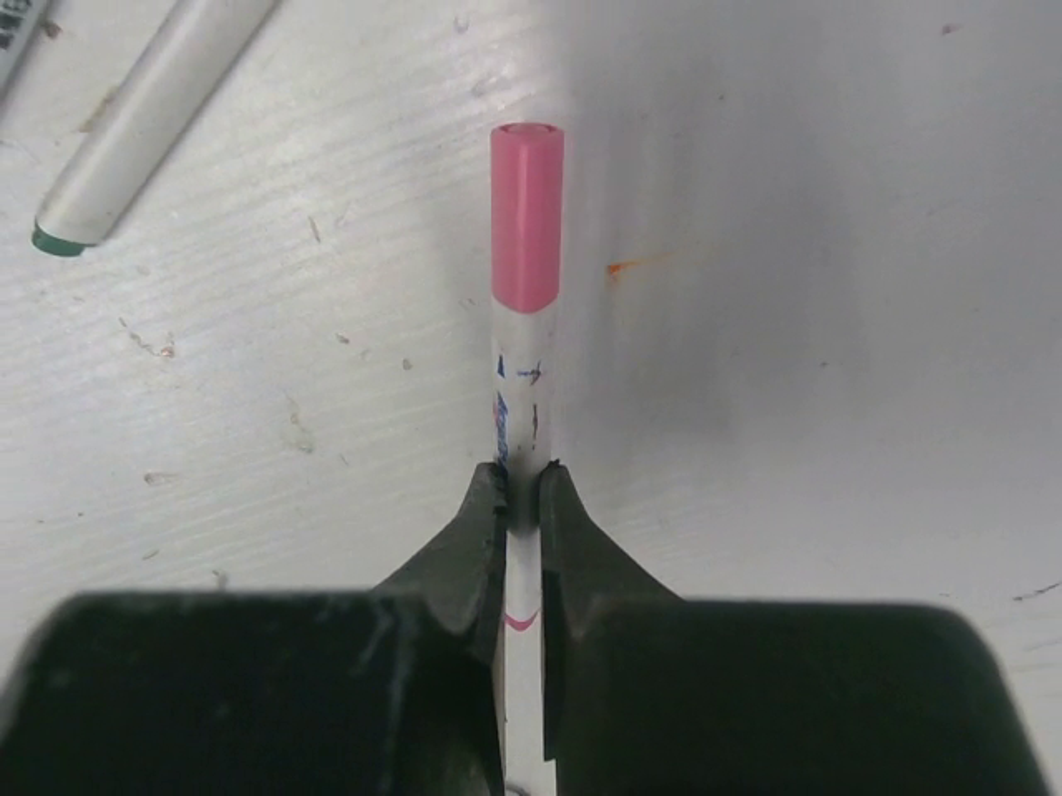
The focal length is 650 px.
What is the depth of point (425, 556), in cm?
9.2
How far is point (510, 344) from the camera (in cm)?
12.0
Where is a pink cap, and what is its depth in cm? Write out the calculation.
Location: (525, 150)
Edge pixels: (527, 123), (527, 312)
Apparent span = 312 - 123 = 189 px
Physical span ~ 3.1 cm
Distance = focal length * physical span / apparent span = 650 * 3.1 / 189 = 10.7 cm
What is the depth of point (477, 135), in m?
0.14
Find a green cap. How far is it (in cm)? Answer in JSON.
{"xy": [50, 244], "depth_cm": 14.5}
